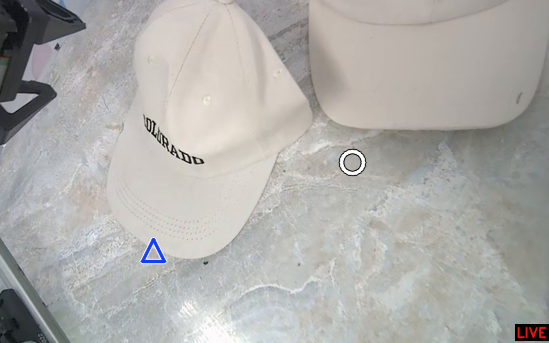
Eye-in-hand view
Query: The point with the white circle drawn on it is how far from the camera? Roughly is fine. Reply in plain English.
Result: In this image, the depth of the point with the white circle drawn on it is roughly 30cm.
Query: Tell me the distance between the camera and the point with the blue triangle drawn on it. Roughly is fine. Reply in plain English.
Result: From the viewpoint of this photo, the point with the blue triangle drawn on it is 32cm away.
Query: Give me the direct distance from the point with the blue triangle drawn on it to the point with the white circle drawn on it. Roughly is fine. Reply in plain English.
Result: The straight-line distance between the point with the blue triangle drawn on it and the point with the white circle drawn on it is 21cm.
